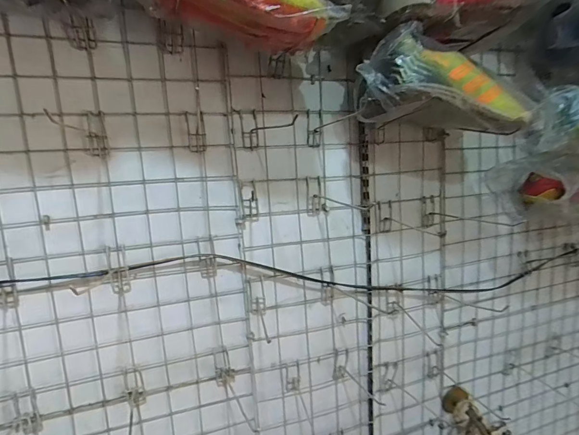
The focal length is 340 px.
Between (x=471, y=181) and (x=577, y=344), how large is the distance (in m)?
0.560

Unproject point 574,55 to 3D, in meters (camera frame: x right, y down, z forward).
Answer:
(0.616, -0.350, 0.734)

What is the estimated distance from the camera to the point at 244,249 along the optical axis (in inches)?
23.99

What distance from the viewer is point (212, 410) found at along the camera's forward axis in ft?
2.066

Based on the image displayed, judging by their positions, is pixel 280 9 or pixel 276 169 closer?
pixel 280 9

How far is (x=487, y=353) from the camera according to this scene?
0.825 m

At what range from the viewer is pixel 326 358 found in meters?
0.687

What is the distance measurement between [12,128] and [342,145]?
52.1cm

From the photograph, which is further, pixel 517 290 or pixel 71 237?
pixel 517 290

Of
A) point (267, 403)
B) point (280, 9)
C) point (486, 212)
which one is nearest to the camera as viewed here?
point (280, 9)

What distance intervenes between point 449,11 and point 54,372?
0.811 m

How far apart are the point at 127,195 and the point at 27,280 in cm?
19.0

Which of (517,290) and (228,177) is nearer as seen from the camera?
(228,177)

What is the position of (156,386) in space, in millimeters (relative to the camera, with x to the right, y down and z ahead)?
(-230, 293, 588)

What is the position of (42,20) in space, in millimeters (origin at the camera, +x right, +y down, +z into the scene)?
(-350, -278, 481)

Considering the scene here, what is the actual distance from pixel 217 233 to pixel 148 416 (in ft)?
1.118

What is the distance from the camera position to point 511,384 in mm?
857

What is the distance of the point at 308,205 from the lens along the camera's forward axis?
64.0 centimetres

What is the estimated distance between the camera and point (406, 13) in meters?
0.480

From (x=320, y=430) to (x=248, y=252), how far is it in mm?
407

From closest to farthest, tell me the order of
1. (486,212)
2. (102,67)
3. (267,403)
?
1. (102,67)
2. (267,403)
3. (486,212)

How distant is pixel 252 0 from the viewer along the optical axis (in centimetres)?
38.3

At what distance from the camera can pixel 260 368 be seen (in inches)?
25.45
